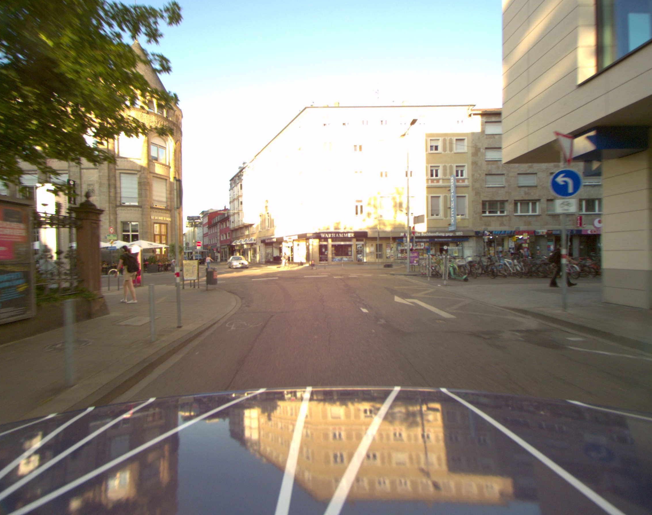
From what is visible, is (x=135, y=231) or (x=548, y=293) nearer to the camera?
(x=548, y=293)

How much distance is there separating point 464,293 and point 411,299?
91.4 inches

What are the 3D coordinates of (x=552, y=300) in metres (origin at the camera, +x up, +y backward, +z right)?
(-1.24, -7.94, 6.45)

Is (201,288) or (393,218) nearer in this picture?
(201,288)

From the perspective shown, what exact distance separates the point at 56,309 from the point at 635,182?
1209cm

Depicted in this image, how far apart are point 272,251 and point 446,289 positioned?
29.8m

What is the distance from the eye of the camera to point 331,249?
1138 inches

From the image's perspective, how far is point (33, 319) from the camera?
4.21 m

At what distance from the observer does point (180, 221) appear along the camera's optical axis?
113 feet

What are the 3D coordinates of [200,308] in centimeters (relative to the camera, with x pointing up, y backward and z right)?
(-156, -775, -385)

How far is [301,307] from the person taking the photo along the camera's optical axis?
7909mm

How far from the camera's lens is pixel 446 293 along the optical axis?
9.81 metres

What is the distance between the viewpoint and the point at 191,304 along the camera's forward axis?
817 cm

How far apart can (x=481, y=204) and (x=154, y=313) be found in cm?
3254

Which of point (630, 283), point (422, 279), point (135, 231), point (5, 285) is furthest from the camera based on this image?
point (135, 231)

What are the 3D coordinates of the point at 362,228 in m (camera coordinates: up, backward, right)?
(3.22, -29.17, 3.90)

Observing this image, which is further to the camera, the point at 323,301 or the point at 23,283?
the point at 323,301

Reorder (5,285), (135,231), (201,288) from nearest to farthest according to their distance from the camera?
(5,285), (201,288), (135,231)

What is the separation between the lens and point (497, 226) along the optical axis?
30154mm

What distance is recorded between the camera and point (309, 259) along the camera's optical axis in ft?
95.2

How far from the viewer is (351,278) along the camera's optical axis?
1521 centimetres

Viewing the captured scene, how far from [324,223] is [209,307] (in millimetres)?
21888

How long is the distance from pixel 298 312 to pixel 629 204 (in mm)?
7938
